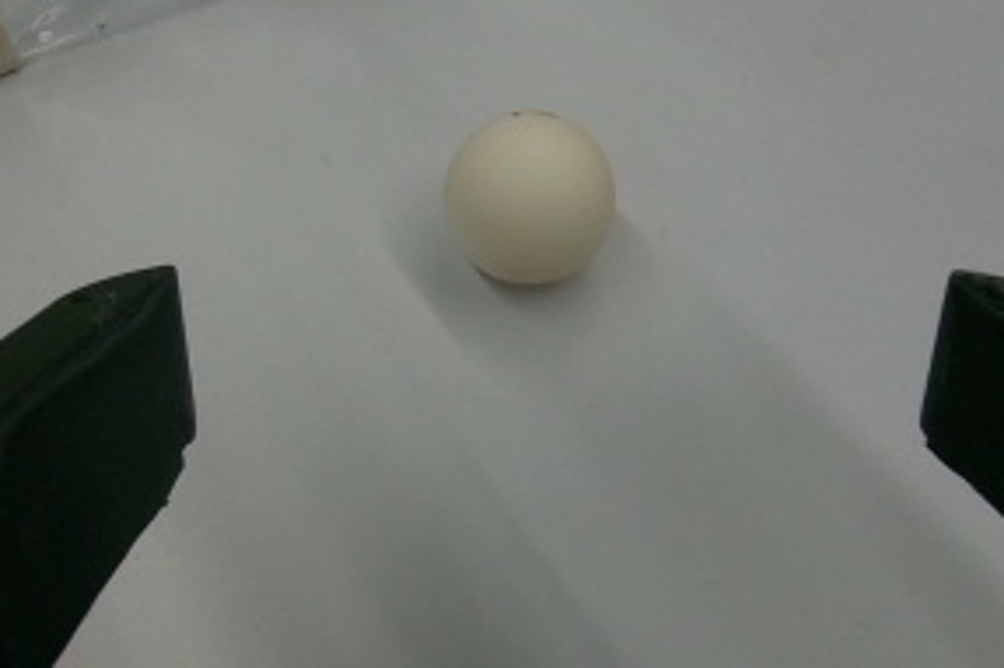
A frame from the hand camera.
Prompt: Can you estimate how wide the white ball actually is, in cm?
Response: 3.8

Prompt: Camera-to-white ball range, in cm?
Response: 16.1

